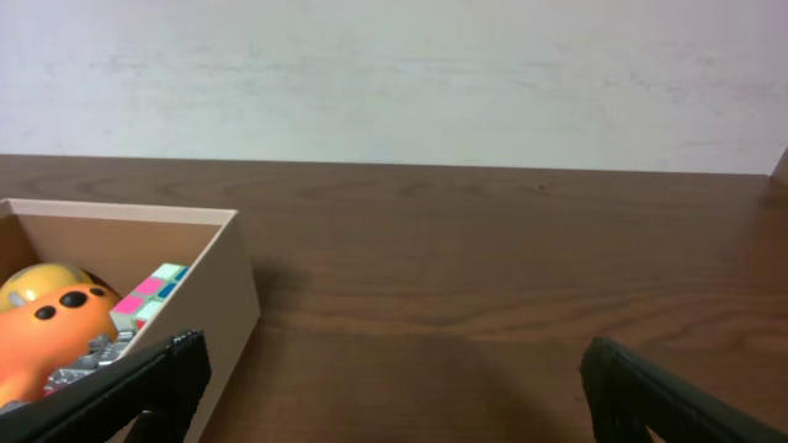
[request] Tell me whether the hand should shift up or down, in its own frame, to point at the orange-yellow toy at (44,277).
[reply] Go down.
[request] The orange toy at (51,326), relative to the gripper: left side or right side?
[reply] I'm going with left.
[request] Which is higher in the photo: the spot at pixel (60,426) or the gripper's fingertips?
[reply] The gripper's fingertips are higher in the photo.
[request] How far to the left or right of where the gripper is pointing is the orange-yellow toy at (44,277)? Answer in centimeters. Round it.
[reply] 26 centimeters to the left or so.
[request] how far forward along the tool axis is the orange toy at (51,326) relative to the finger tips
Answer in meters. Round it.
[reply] It's 0.12 meters.
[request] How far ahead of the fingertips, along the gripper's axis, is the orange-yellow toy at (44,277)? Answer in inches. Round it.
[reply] 7 inches or so.
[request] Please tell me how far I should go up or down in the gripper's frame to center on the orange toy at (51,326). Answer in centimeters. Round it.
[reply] Move the gripper 9 centimeters down.
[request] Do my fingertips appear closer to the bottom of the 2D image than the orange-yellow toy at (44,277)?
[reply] Yes.
